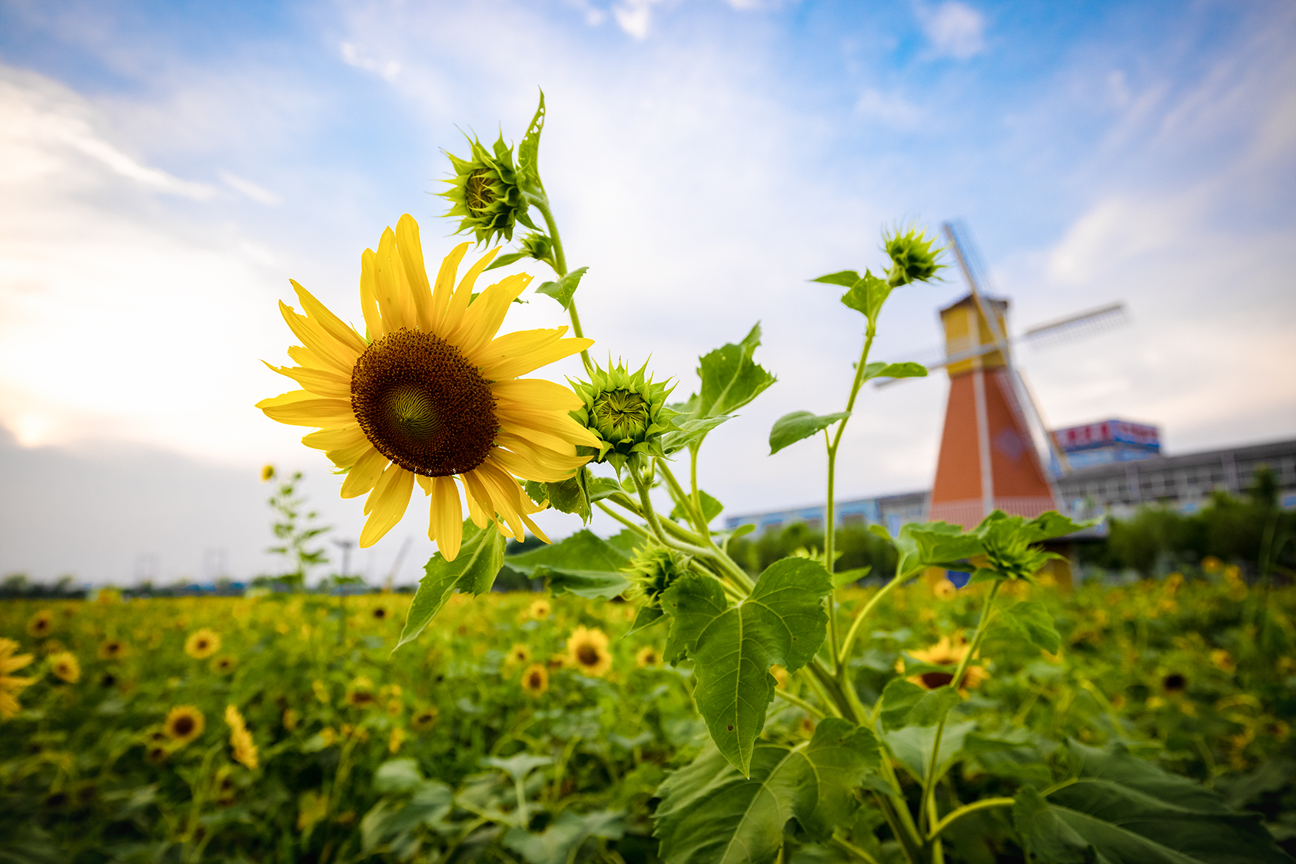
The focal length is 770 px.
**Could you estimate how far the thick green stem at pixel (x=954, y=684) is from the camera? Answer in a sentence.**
The depth is 44.0 cm.

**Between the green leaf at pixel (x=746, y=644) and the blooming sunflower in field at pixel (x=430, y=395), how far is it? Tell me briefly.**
Approximately 18.0 cm.

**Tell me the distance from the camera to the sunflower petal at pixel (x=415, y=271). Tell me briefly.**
Roughly 34.4 cm.

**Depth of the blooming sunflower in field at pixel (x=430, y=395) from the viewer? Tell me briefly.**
34.7 cm, roughly.

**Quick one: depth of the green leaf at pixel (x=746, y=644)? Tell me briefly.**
Roughly 34.5 cm.

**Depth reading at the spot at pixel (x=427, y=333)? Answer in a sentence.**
I'd estimate 35.5 cm.

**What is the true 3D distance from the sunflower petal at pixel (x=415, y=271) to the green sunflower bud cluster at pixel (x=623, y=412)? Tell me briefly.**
roughly 11.5 cm

